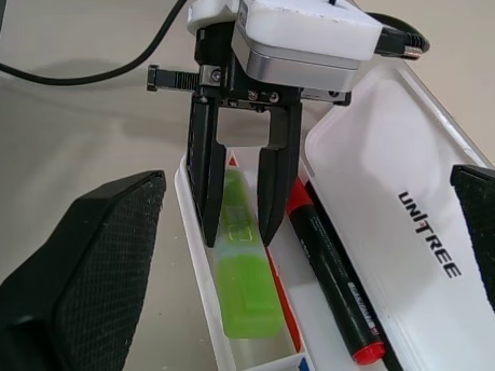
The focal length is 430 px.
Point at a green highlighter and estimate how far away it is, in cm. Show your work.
Pixel: (245, 286)
Edges: (214, 258), (265, 248)
Span in pixels = sqrt((265 - 214)**2 + (258 - 248)**2) = 52 px
Physical span ~ 2.4 cm
Depth = focal length * physical span / span in pixels = 430 * 2.4 / 52 = 19.8 cm
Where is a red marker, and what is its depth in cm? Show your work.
Pixel: (358, 327)
Edges: (317, 278), (344, 266)
Span in pixels = sqrt((344 - 317)**2 + (278 - 266)**2) = 30 px
Physical span ~ 1.6 cm
Depth = focal length * physical span / span in pixels = 430 * 1.6 / 30 = 22.9 cm
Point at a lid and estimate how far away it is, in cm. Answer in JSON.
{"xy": [384, 152], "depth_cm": 25.3}
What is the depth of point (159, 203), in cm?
10.2
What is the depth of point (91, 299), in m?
0.06
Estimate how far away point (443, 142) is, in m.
0.23
